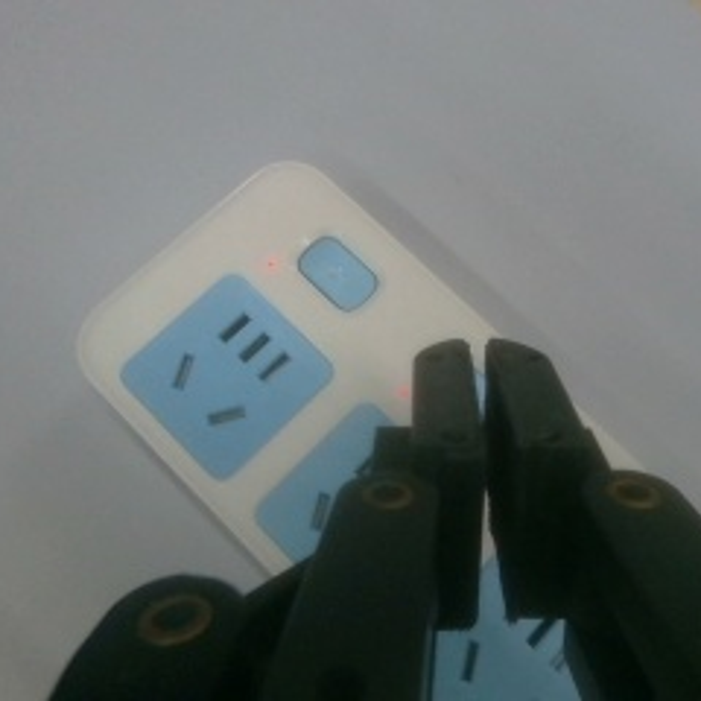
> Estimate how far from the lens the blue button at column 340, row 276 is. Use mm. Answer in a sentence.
The z-distance from the camera to the blue button at column 340, row 276 is 145 millimetres.
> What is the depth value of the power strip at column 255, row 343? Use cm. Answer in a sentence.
From the viewpoint of this photo, the power strip at column 255, row 343 is 14.0 centimetres away.
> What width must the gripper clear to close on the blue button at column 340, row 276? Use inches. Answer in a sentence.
The blue button at column 340, row 276 has a width of 0.5 inches.
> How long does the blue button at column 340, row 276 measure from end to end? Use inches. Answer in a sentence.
Based on the photo, the length of the blue button at column 340, row 276 is estimated at 0.7 inches.
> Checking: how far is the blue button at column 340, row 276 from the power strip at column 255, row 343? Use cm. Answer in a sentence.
The estimated distance from the power strip at column 255, row 343 to the blue button at column 340, row 276 is 2.4 centimetres.
